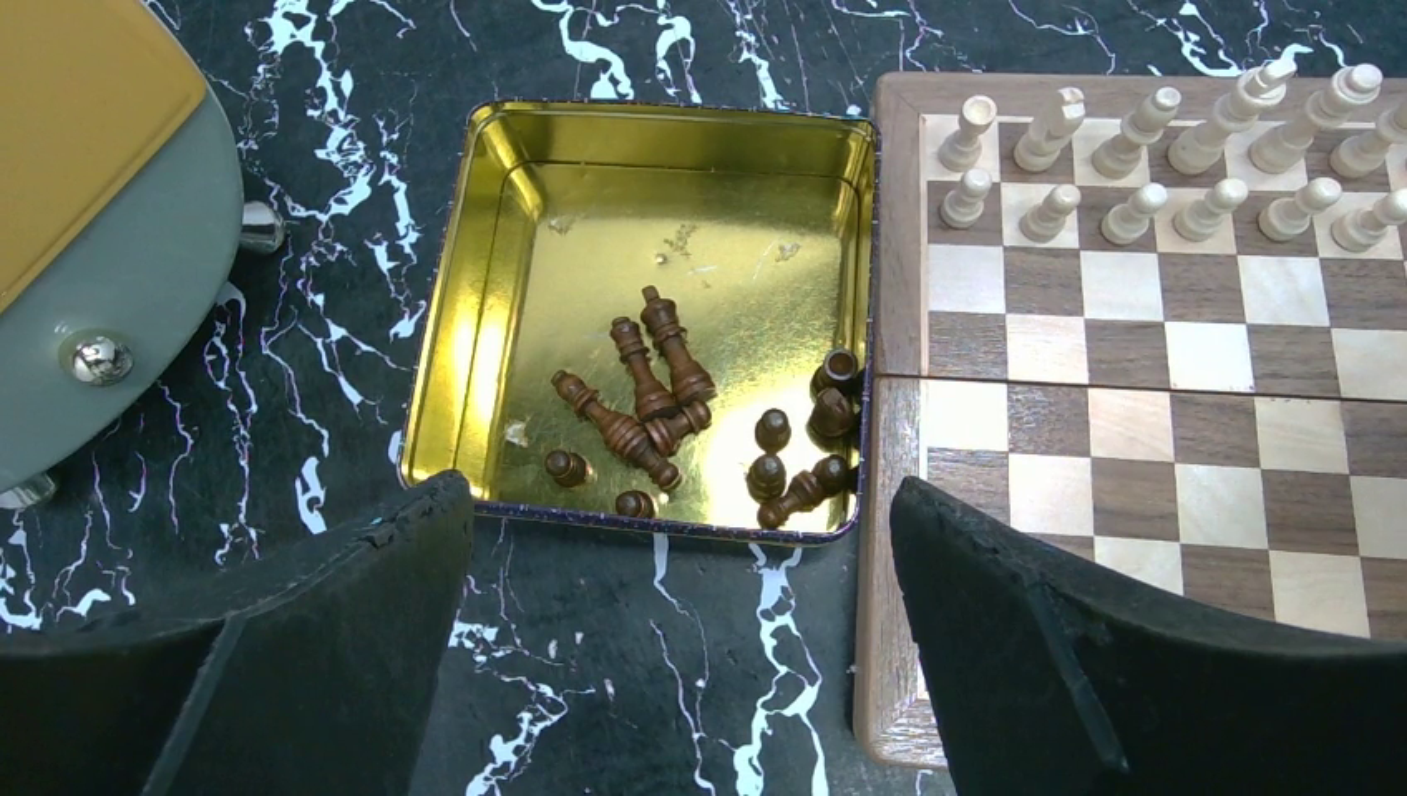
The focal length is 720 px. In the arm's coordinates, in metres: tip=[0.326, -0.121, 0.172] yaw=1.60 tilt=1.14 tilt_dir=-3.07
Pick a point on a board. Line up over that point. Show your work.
Board: at (1140, 390)
Where the gripper would land: (705, 535)
Offset right in the image ~ 0.168 m
Offset up in the image ~ 0.057 m
Image right, in the arm's axes = (cos(yaw), sin(yaw)) = (cos(1.60), sin(1.60)) = (-0.029, 1.000)
Image up, in the arm's axes = (-sin(yaw), cos(yaw)) = (-1.000, -0.029)
Move = offset right * image right + offset up * image up = 0.168 * (-0.029, 1.000) + 0.057 * (-1.000, -0.029) = (-0.062, 0.166) m
Target = tip + move = (0.326, -0.121) + (-0.062, 0.166) = (0.264, 0.045) m
Length of the move = sqrt((-0.062)**2 + 0.166**2) = 0.177 m
Lined up before moving (within 0.02 m)? 0.177 >= 0.02, so no
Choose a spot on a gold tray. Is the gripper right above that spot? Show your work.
Gold tray: at (705, 203)
Where the gripper would land: (705, 535)
Offset right in the image ~ -0.002 m
Offset up in the image ~ 0.155 m
Image right, in the arm's axes = (cos(yaw), sin(yaw)) = (cos(1.60), sin(1.60)) = (-0.029, 1.000)
Image up, in the arm's axes = (-sin(yaw), cos(yaw)) = (-1.000, -0.029)
Move = offset right * image right + offset up * image up = -0.002 * (-0.029, 1.000) + 0.155 * (-1.000, -0.029) = (-0.155, -0.006) m
Target = tip + move = (0.326, -0.121) + (-0.155, -0.006) = (0.171, -0.127) m
Length of the move = sqrt((-0.155)**2 + (-0.006)**2) = 0.155 m
Lined up (within 0.02 m)? 0.155 >= 0.02, so no
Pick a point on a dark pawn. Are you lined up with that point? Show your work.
Dark pawn: at (657, 405)
Where the gripper would land: (705, 535)
Offset right in the image ~ -0.021 m
Offset up in the image ~ 0.055 m
Image right, in the arm's axes = (cos(yaw), sin(yaw)) = (cos(1.60), sin(1.60)) = (-0.029, 1.000)
Image up, in the arm's axes = (-sin(yaw), cos(yaw)) = (-1.000, -0.029)
Move = offset right * image right + offset up * image up = -0.021 * (-0.029, 1.000) + 0.055 * (-1.000, -0.029) = (-0.054, -0.023) m
Target = tip + move = (0.326, -0.121) + (-0.054, -0.023) = (0.272, -0.144) m
Length of the move = sqrt((-0.054)**2 + (-0.023)**2) = 0.059 m
Lined up (within 0.02 m)? 0.059 >= 0.02, so no
